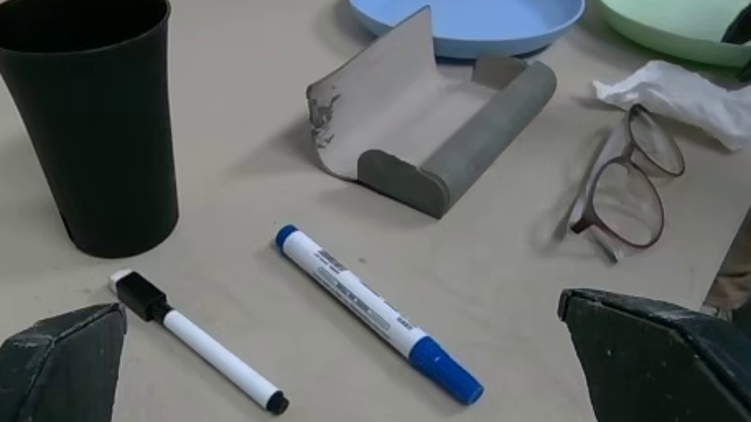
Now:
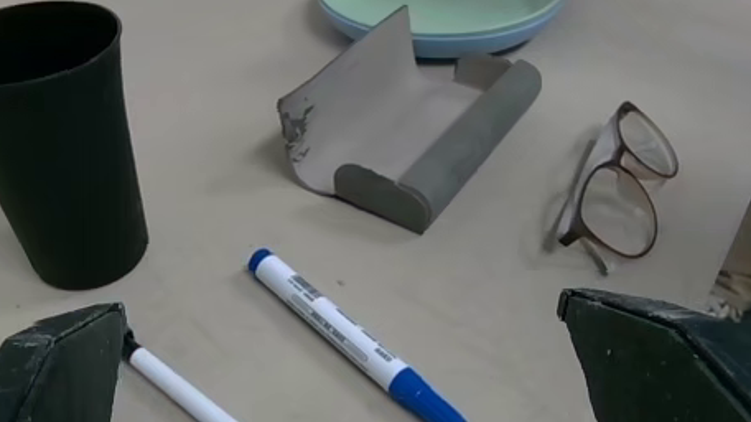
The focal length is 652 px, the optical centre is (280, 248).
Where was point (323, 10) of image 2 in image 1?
[350, 9]
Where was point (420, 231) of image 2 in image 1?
[438, 216]
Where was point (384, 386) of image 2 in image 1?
[404, 353]
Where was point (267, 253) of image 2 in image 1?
[294, 229]
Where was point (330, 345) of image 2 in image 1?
[352, 315]
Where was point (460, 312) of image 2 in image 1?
[476, 290]
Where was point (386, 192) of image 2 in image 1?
[407, 177]
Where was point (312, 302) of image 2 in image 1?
[337, 274]
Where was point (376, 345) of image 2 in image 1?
[398, 315]
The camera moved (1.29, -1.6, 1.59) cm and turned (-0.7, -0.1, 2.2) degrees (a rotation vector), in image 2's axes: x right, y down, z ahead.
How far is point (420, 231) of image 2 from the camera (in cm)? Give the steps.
In image 1: (438, 216)
Lens distortion: small
With the camera's turn undone = (438, 216) rotated by (0.7, 0.1, -2.2) degrees = (438, 202)
Shift in y = 202 - 231 = -29 px
Pixels from centre = 202 - 248 = -46 px
Depth = (focal length * move down - pixels from centre * move ahead) / shift = (652 * (-1.6) - (-46) * 1.59) / (-29) = (-1043.2 - (-73.14)) / (-29) = -970.06 / (-29) = 33.5 cm
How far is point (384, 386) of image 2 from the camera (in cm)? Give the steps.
In image 1: (404, 353)
Lens distortion: small
With the camera's turn undone = (404, 353) rotated by (0.7, 0.1, -2.2) degrees = (409, 340)
Shift in y = 340 - 386 = -46 px
Pixels from centre = 340 - 248 = 92 px
Depth = (focal length * move down - pixels from centre * move ahead) / shift = (652 * (-1.6) - 92 * 1.59) / (-46) = (-1043.2 - 146.28) / (-46) = -1189.48 / (-46) = 25.9 cm
